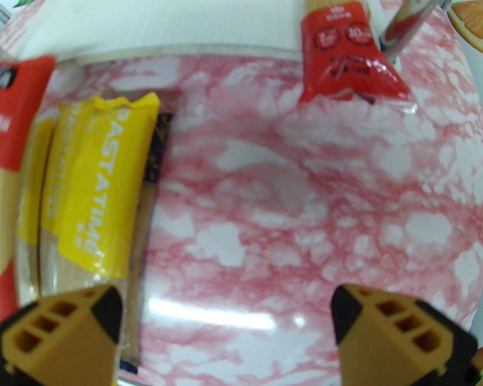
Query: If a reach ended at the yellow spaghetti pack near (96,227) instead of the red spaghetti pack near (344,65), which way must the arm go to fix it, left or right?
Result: Right.
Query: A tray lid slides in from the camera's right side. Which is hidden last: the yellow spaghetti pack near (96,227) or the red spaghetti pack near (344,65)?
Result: The yellow spaghetti pack.
